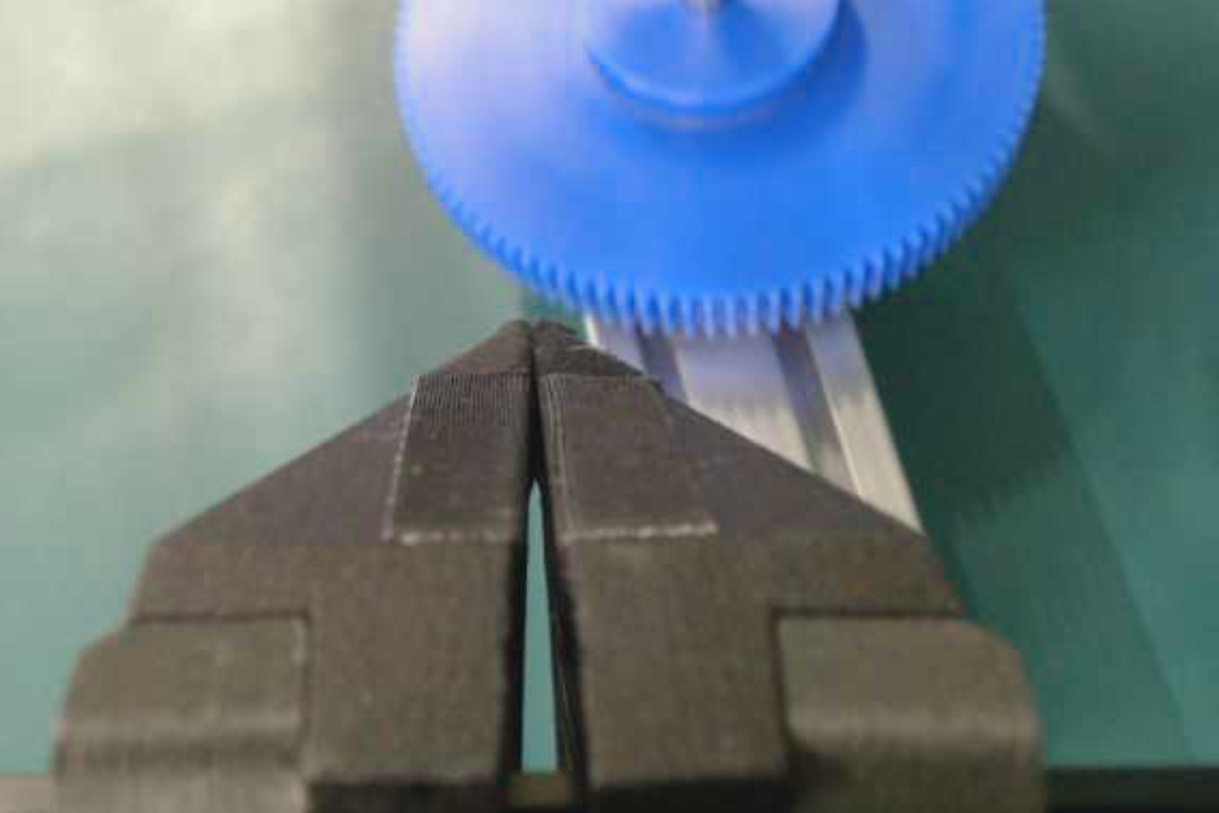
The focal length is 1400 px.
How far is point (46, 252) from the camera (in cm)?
39.2
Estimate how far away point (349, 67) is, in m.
0.404
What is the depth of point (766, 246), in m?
0.296
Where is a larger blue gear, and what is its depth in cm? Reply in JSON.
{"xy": [676, 170], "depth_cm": 30.6}
